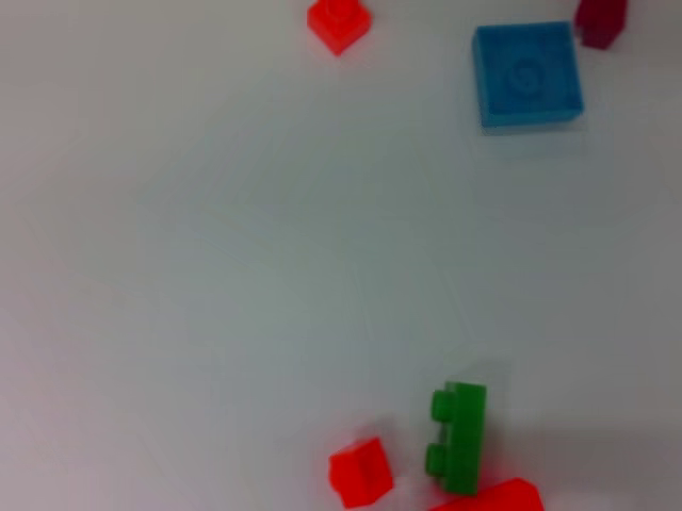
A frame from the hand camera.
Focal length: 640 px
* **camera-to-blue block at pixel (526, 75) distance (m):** 0.216
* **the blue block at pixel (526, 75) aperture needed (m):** 0.034
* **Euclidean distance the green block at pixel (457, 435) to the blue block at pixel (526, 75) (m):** 0.119
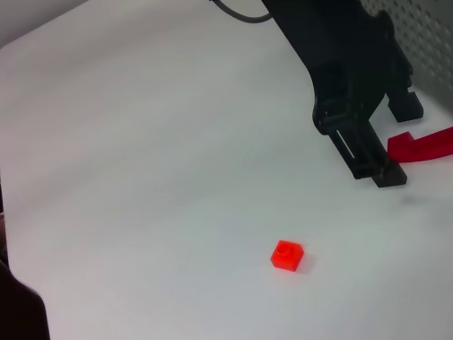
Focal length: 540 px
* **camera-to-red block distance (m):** 0.344
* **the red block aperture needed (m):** 0.019
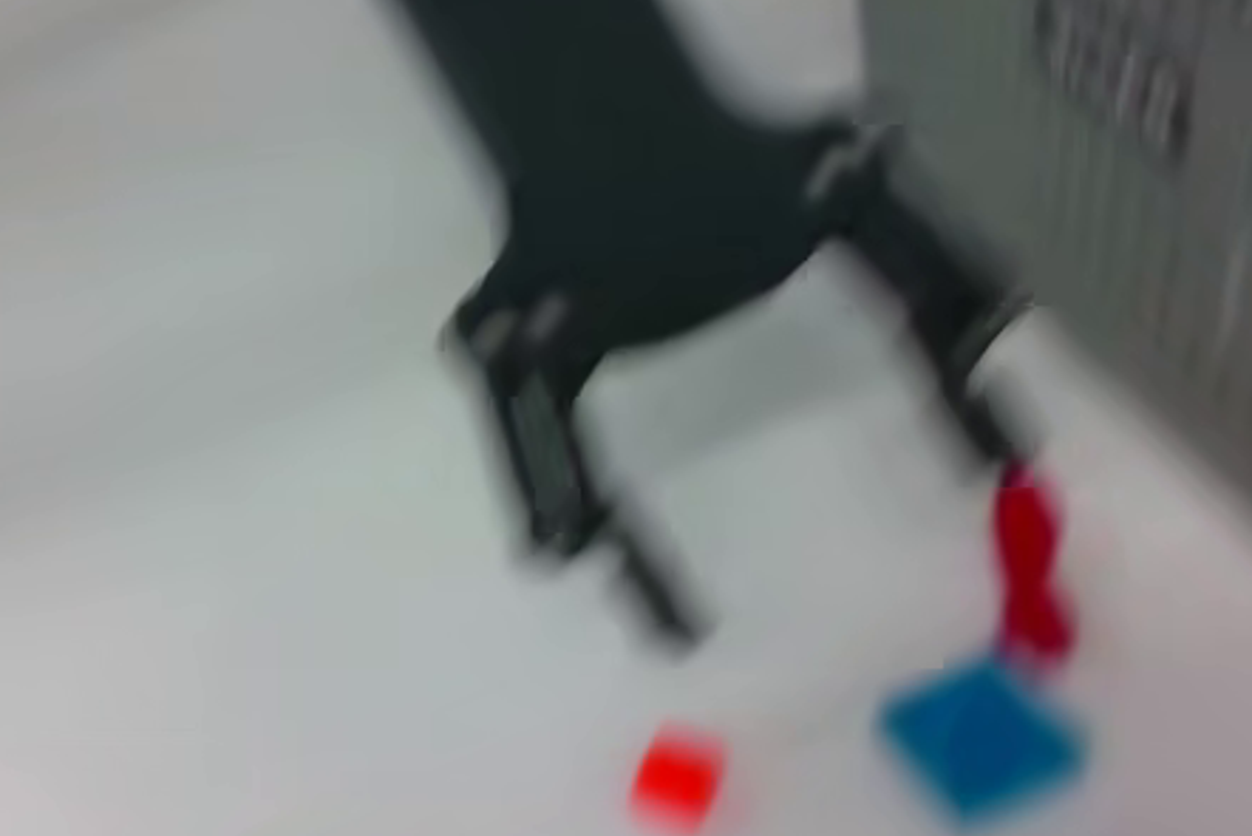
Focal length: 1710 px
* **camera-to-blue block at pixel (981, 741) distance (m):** 0.373
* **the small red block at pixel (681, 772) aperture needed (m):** 0.019
